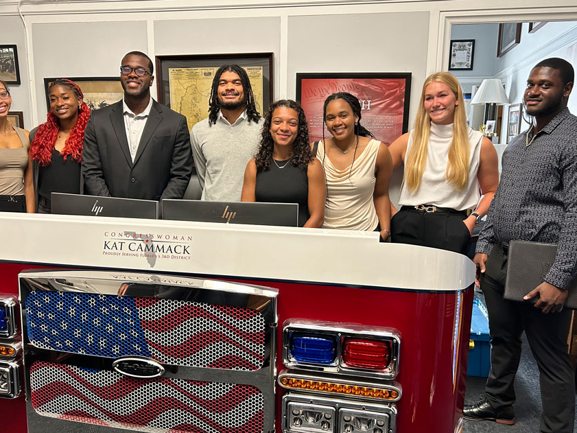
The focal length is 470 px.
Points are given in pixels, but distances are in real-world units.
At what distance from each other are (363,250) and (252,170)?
1437 millimetres

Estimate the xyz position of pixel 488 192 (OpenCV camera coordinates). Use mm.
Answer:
(1131, -136, 2679)

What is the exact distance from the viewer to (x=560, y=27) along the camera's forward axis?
15.3 feet

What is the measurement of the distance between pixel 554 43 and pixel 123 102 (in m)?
4.39

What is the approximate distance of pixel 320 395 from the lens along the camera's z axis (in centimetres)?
112

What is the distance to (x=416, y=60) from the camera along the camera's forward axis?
10.9 feet

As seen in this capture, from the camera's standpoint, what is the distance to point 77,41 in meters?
3.67

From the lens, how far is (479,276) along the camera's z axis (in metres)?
2.57

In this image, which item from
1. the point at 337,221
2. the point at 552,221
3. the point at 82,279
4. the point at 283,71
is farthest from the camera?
the point at 283,71

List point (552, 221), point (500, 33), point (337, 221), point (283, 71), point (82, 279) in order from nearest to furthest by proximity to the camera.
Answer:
point (82, 279) → point (552, 221) → point (337, 221) → point (283, 71) → point (500, 33)

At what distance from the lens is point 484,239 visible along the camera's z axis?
98.1 inches

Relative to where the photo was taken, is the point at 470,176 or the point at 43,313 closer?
the point at 43,313

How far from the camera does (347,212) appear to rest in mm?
2583

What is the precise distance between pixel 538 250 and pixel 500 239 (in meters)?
0.21

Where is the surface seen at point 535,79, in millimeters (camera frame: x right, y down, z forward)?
(1169, -647, 2250)

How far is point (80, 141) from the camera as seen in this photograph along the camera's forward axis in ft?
9.40

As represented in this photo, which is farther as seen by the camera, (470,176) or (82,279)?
(470,176)

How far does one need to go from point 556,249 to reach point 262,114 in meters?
2.25

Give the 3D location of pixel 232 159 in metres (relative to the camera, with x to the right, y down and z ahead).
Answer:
(-0.33, -0.33, 2.76)

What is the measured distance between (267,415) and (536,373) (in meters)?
2.83

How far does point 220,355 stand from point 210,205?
44 cm

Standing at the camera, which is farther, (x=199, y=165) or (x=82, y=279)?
(x=199, y=165)

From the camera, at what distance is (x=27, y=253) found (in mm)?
1227
